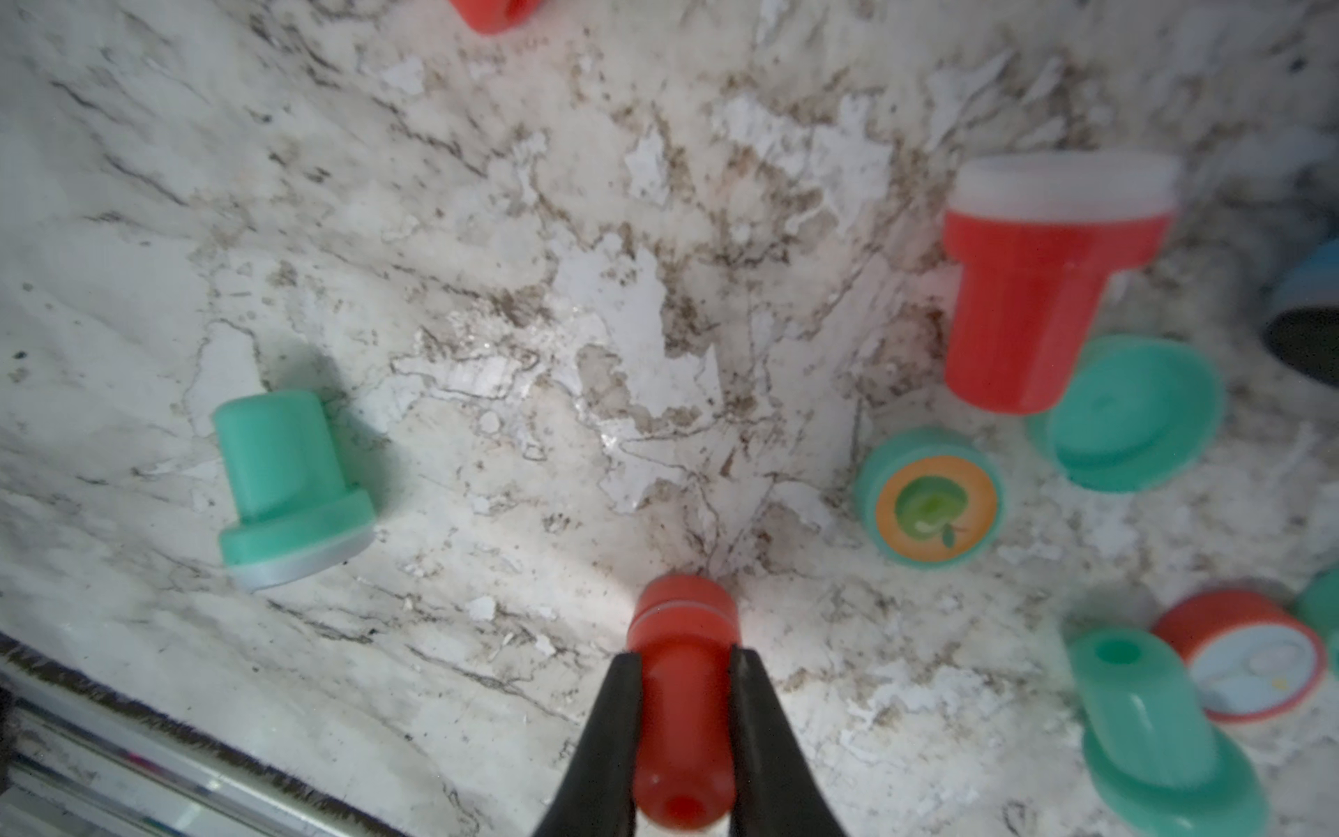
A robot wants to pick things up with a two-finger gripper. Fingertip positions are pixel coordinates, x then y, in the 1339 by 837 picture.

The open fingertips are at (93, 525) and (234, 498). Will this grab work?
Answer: No

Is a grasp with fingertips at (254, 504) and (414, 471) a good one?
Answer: Yes

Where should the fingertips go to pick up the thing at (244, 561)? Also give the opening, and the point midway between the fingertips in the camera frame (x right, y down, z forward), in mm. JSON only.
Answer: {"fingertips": [[167, 291], [425, 626]], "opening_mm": 86, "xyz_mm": [-82, 13, 106]}

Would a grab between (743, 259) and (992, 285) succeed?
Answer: No

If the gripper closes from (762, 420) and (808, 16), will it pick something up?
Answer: No

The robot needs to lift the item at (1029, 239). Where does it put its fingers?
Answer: [[972, 459], [1122, 59]]

